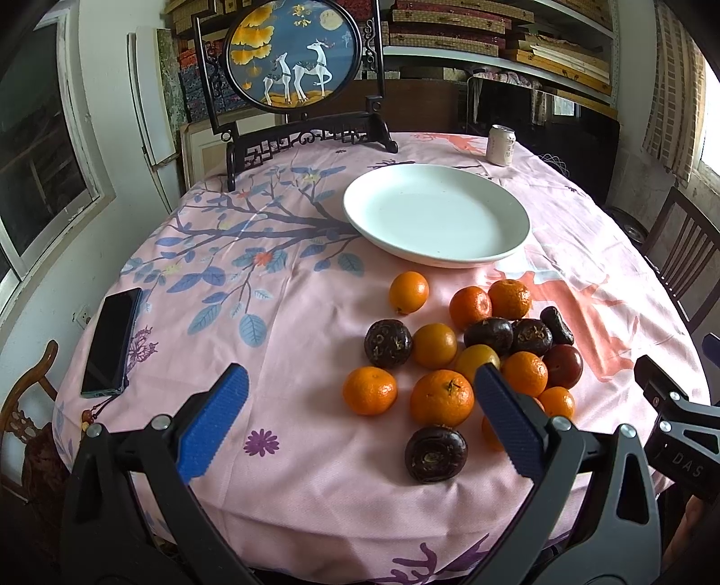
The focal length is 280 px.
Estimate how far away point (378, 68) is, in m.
0.49
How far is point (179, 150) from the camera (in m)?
1.19
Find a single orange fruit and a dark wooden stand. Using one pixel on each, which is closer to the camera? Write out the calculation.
Single orange fruit: at (409, 293), depth ~ 24.4 cm
Dark wooden stand: at (292, 53), depth ~ 41.3 cm
Comparison: 24.4 < 41.3
Closer to the camera: single orange fruit
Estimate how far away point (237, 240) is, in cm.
36.3
